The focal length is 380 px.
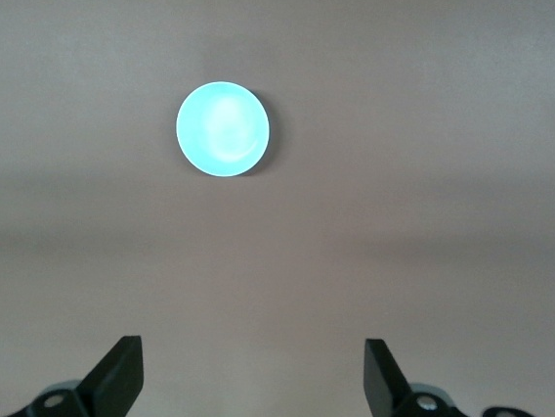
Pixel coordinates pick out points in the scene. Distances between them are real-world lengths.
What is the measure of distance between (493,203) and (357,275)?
8.71 inches

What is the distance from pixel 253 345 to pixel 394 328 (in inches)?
8.88

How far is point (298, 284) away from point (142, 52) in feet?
1.30

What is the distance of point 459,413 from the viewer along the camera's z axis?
107mm

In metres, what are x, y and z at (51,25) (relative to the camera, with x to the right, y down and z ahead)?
(-0.303, -0.244, 0.505)

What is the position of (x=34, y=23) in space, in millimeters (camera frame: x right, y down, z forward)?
(-325, -248, 505)

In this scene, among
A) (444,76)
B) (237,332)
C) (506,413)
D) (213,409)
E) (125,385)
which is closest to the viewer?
(506,413)

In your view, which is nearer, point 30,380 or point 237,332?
point 237,332

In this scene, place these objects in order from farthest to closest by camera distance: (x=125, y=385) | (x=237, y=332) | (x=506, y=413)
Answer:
(x=237, y=332)
(x=125, y=385)
(x=506, y=413)

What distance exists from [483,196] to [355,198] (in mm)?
181

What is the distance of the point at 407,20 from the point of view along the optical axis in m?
0.48

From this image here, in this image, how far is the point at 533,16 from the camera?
46.8cm

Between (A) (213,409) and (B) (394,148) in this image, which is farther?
(A) (213,409)

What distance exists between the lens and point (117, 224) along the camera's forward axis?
0.57 m

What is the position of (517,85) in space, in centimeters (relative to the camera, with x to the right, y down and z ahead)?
(31.6, -16.2, 49.1)

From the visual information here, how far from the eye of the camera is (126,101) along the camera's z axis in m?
0.53

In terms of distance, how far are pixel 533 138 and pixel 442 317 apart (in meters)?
0.29

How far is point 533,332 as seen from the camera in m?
0.58

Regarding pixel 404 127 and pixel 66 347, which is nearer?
pixel 404 127

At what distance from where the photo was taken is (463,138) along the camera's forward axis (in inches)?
20.17

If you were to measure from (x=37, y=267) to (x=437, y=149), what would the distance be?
63.3 cm

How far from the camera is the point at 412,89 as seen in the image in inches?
19.68

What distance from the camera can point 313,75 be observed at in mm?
503
